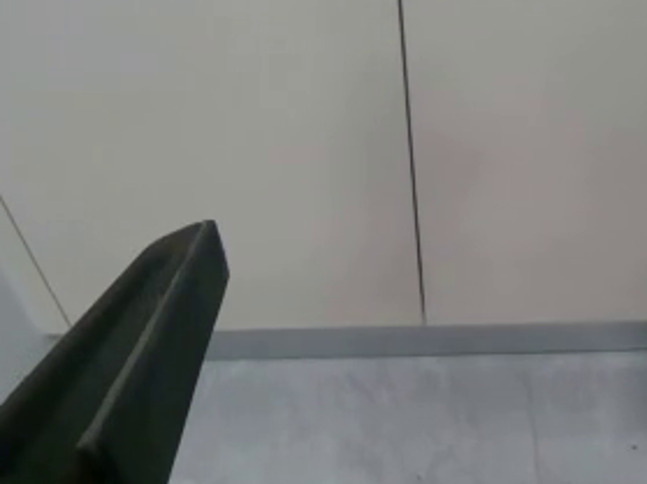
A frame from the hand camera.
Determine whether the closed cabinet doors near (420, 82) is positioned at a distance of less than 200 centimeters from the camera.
Yep.
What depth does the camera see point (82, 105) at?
73.5 centimeters.
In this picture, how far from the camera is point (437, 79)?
67.4 centimeters.
